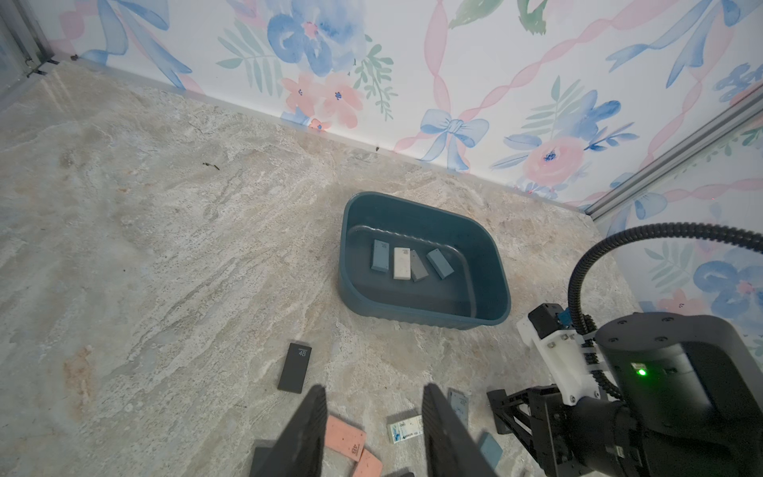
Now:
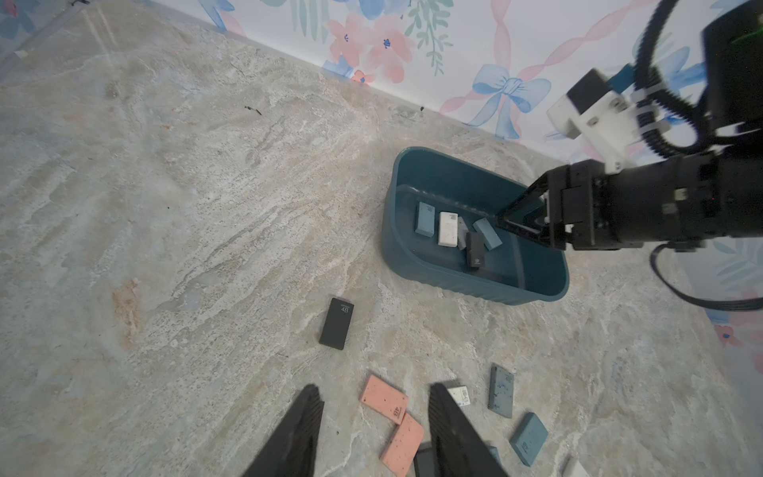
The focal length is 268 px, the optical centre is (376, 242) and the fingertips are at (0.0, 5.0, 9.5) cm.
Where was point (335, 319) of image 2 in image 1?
[292, 365]
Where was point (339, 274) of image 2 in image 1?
[298, 317]
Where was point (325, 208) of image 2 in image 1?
[283, 255]
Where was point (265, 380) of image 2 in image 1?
[223, 434]
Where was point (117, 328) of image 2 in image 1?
[68, 400]
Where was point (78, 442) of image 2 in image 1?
out of view
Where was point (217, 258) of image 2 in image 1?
[174, 316]
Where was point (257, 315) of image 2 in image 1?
[215, 368]
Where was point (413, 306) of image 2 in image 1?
[371, 341]
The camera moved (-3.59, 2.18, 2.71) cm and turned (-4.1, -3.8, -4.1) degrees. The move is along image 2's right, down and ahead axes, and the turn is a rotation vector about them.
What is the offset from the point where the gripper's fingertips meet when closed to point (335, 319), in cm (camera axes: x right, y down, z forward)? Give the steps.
Same point in image 1: (292, 365)
Lens distortion: small
Corrected for the turn = (292, 365) rotated by (4.1, 3.8, 4.1) degrees = (306, 335)
Shift in x = 306 - 335 = -29 px
Pixels from centre = 306 - 376 = -70 px
Depth = (focal length · move right - pixels from centre · move ahead) / shift = (268 · (-3.59) - (-70) · 2.71) / (-29) = (-962.12 - (-189.7)) / (-29) = -772.42 / (-29) = 26.6 cm
Right of the camera ≈ -4.1 cm
Down from the camera ≈ 7.2 cm
From the fingertips = (right, down, depth) - fingertips = (-4.1, 7.2, 26.6) - (0.0, 5.0, 9.5) = (-4.1, 2.2, 17.1) cm
Would closing now pinch that exact spot? no
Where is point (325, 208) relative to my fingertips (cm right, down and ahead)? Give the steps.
Same point in image 1: (283, 255)
Lens distortion: small
Corrected for the turn = (283, 255) rotated by (4.1, 3.8, 4.1) degrees = (302, 230)
Shift in x = 302 - 325 = -23 px
Pixels from centre = 302 - 376 = -74 px
Depth = (focal length · move right - pixels from centre · move ahead) / shift = (268 · (-3.59) - (-74) · 2.71) / (-23) = (-962.12 - (-200.54)) / (-23) = -761.58 / (-23) = 33.1 cm
Right of the camera ≈ -6.3 cm
Down from the camera ≈ -3.8 cm
From the fingertips = (right, down, depth) - fingertips = (-6.3, -3.8, 33.1) - (0.0, 5.0, 9.5) = (-6.3, -8.8, 23.6) cm
Would closing now pinch that exact spot? no
